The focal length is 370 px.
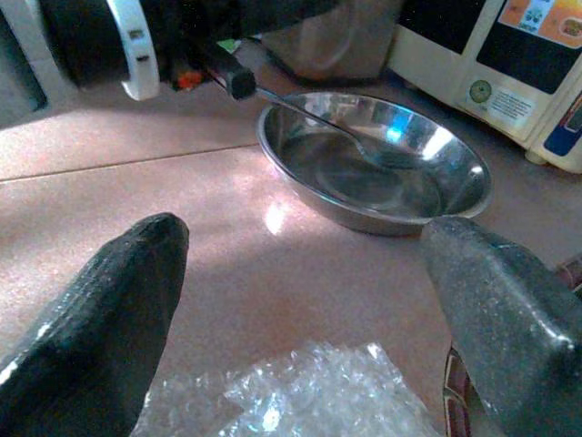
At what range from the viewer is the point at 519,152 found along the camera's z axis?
1.094 ft

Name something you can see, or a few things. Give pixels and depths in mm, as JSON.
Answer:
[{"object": "thin spoon", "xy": [365, 147], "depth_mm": 299}]

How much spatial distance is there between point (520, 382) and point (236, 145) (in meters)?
0.250

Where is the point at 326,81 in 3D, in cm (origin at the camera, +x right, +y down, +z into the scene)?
(3.7, -13.5, 37.7)

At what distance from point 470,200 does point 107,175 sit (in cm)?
23.8

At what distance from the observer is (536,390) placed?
0.192 feet

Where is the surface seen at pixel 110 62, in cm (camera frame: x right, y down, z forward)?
(-7.2, -5.9, 14.4)

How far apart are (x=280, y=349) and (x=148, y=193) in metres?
0.132

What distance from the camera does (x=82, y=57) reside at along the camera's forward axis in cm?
13.7

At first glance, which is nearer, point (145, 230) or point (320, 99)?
point (145, 230)

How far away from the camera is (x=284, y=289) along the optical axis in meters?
0.190

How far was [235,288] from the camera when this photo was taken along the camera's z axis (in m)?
0.187

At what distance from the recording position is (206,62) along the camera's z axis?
0.564 feet

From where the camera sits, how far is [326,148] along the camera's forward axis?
288 millimetres

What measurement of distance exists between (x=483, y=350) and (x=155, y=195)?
206 mm

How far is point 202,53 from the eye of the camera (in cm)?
17.0

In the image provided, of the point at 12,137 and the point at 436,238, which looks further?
the point at 12,137

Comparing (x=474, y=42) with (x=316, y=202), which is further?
(x=474, y=42)
